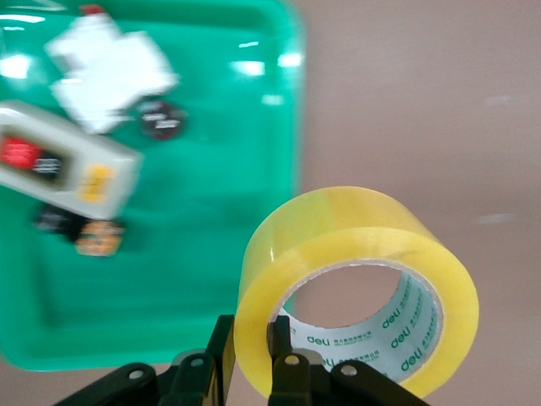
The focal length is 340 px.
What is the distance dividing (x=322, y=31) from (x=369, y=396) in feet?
0.95

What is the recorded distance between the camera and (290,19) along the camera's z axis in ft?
0.87

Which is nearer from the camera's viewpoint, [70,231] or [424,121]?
[70,231]

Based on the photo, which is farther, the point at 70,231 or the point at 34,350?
the point at 34,350

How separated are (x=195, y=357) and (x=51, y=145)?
201 millimetres

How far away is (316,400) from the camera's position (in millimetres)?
105

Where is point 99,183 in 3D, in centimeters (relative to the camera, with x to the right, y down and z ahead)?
(-12.8, -1.5, 25.1)

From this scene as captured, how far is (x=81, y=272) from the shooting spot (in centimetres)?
31.8

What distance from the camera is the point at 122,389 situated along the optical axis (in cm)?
10.1

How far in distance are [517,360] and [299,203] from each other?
18.19 inches

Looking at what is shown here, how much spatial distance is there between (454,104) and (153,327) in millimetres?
376

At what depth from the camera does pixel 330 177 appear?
332 millimetres

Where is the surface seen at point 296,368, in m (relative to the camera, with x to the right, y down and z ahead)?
(0.009, 0.056, 0.112)

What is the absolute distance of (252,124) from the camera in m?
0.30

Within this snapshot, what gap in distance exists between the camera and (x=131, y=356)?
0.32 metres

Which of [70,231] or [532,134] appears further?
[532,134]

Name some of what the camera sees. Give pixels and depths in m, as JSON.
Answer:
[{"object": "tape", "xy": [358, 286], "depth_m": 0.369}]

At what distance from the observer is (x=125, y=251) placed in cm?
31.9
